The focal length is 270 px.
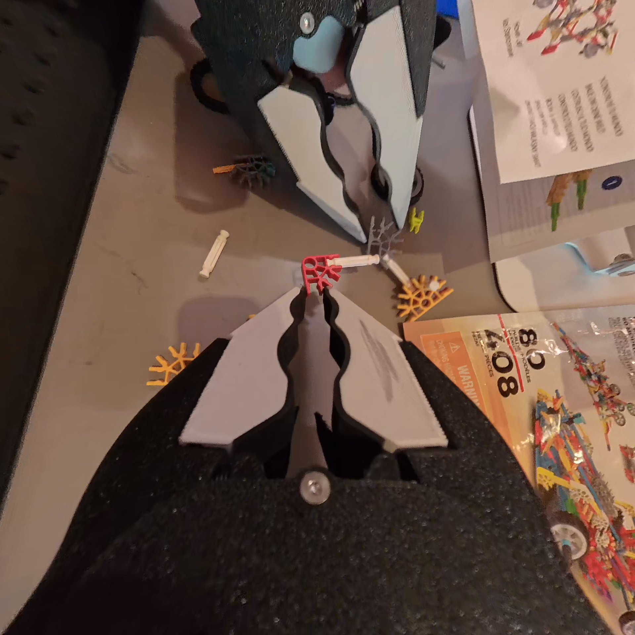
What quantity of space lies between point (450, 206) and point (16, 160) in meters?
0.286

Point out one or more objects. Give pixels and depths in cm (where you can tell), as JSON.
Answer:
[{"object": "red corner connector", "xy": [319, 271]}, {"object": "toy bag", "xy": [515, 378], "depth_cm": 19.3}, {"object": "instruction sheet", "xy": [549, 86], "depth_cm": 10.3}, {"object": "yellow connector", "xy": [173, 366]}, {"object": "loose white rod", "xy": [213, 254], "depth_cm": 16.7}, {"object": "grey connector", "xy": [383, 237], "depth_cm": 20.1}]

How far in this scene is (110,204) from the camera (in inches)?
6.46

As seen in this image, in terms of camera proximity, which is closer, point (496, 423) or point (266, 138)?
point (266, 138)

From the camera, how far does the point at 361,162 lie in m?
0.218

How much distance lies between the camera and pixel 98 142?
0.164m

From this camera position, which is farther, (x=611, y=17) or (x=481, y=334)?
(x=481, y=334)

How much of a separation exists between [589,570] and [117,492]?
0.276 meters

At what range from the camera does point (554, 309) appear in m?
0.225

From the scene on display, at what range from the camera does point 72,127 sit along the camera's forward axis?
0.503 feet

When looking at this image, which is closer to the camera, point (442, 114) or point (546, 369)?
point (546, 369)

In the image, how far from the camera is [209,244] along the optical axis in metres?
0.173

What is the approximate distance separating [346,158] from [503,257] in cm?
13.9

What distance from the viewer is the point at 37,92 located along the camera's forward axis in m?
0.149

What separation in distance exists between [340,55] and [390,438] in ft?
0.580

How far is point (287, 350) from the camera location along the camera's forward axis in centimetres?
9.8

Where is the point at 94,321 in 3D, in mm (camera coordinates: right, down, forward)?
(-124, 2, 148)

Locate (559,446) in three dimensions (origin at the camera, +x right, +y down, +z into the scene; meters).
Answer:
(0.173, 0.092, 0.191)
